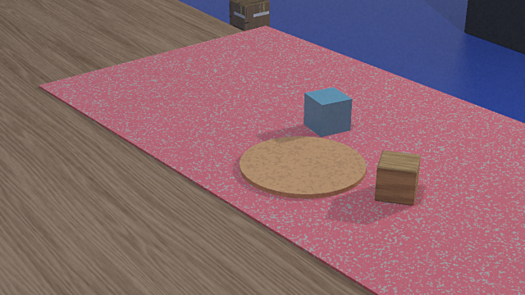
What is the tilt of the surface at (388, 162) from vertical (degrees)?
90°
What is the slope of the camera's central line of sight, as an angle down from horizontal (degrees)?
26°
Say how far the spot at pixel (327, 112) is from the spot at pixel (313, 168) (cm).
7.5 cm
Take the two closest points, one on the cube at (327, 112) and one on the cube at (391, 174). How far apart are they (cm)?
9.5 cm
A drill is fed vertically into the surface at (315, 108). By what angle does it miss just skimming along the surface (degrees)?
0°
